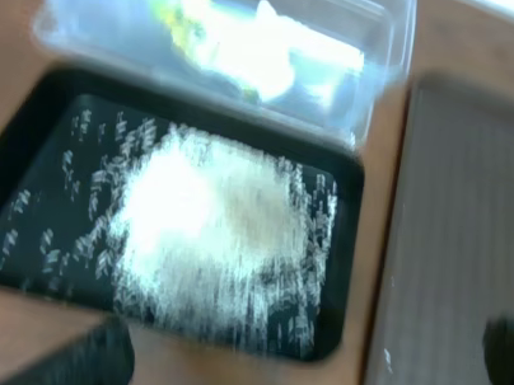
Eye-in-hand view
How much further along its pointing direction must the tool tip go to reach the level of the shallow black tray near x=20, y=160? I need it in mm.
219
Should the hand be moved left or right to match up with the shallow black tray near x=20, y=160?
left
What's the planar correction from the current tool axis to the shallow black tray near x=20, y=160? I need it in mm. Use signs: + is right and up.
-217, -43
